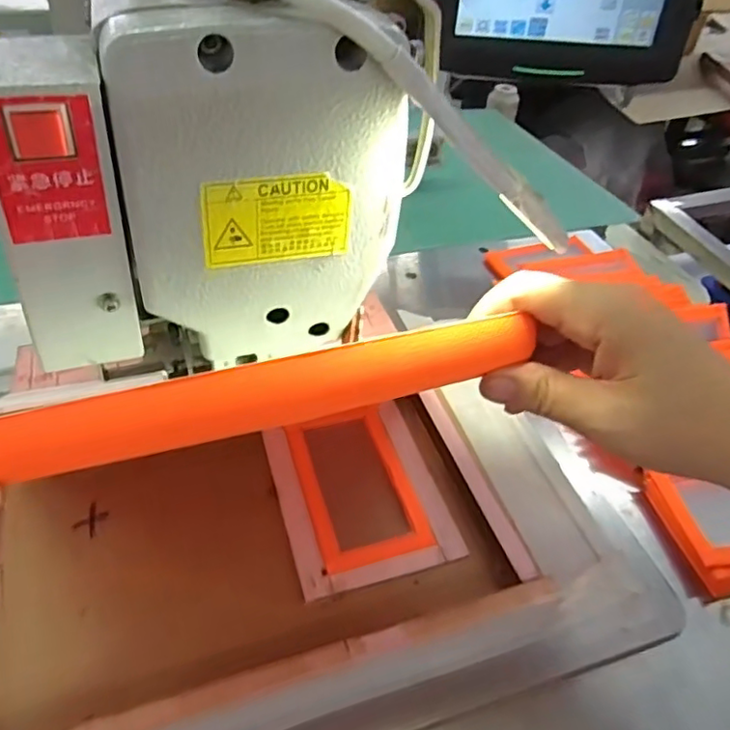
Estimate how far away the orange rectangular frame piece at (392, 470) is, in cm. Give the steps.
Edge pixels: (339, 416), (381, 561)
Real span: about 9.0 cm
Span in pixels = sqrt((381 - 339)^2 + (561 - 416)^2) = 151 px
Focal length: about 600 px
Distance from the camera = focal length * real span / span in pixels = 600 * 9.0 / 151 = 35.8 cm
